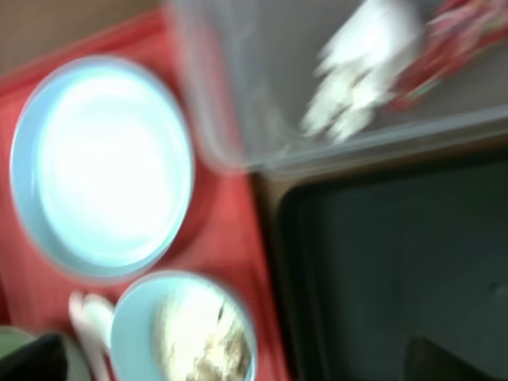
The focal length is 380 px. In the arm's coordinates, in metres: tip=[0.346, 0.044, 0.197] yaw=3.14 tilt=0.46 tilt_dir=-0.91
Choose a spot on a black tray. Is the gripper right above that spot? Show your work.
Black tray: pixel (453, 251)
Spot straight below the gripper: (313, 240)
Gap right in the picture ≈ 0.094 m
Gap up in the picture ≈ -0.004 m
Picture right, in the arm's axes = (cos(yaw), sin(yaw)) = (cos(3.14), sin(3.14)) = (-1.000, 0.002)
Picture up, in the arm's axes = (-sin(yaw), cos(yaw)) = (-0.002, -1.000)
Move = gap right × picture right + gap up × picture up = 0.094 × (-1.000, 0.002) + (-0.004) × (-0.002, -1.000) = (-0.094, 0.004) m
Goal = tip + move = (0.346, 0.044) + (-0.094, 0.004) = (0.252, 0.048) m
Distance to move = √((-0.094)² + 0.004²) = 0.094 m
Lined up (within 0.02 m)? 0.094 ≥ 0.02, so no
